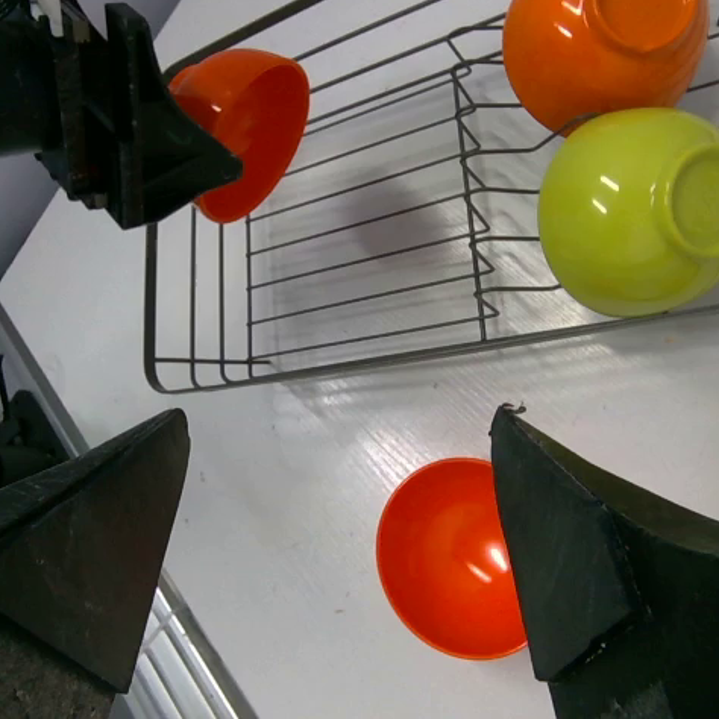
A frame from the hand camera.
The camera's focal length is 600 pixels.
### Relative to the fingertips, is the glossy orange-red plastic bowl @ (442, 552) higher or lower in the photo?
lower

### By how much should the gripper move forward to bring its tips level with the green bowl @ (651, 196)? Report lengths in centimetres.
14.5 centimetres

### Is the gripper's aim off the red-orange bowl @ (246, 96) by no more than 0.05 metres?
no

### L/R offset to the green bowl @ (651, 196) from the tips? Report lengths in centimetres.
right by 13.7 centimetres

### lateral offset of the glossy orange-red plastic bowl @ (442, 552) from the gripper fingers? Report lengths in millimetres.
right by 59 millimetres

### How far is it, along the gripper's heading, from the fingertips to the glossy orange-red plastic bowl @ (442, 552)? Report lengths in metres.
0.065 metres

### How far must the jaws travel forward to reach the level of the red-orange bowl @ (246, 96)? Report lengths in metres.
0.264 metres

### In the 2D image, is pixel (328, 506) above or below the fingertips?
below

